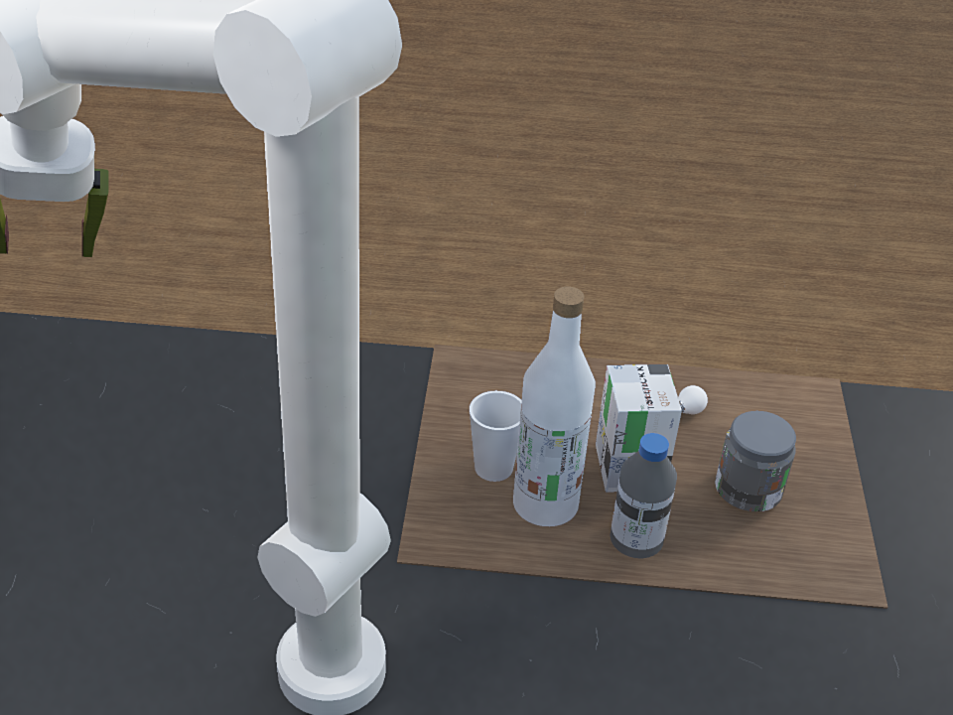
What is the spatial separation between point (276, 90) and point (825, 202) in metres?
2.840

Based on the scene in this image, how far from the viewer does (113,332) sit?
5.324ft

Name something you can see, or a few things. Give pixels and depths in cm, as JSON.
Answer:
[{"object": "bottle", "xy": [555, 420], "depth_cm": 128.3}, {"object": "box", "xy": [634, 414], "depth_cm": 135.5}]

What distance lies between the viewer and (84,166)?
0.988 m

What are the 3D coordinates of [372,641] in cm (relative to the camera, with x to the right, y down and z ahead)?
(-10.3, 28.3, 122.2)

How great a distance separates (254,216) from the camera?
320.3cm

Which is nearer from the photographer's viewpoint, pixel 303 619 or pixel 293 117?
pixel 293 117

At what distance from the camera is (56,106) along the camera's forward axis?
0.905m

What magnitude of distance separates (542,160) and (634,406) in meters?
2.204

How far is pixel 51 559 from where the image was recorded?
1329 mm

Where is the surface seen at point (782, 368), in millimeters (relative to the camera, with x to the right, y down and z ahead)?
(705, 26, 2823)

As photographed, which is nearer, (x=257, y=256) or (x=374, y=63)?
(x=374, y=63)

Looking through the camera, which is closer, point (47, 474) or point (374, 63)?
point (374, 63)

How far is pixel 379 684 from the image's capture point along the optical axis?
1.210 metres

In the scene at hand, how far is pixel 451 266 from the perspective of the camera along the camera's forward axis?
3.072m

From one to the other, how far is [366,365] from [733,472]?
1.615 feet

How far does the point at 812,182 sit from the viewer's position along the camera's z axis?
3.445 metres

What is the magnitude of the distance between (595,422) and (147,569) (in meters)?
0.561
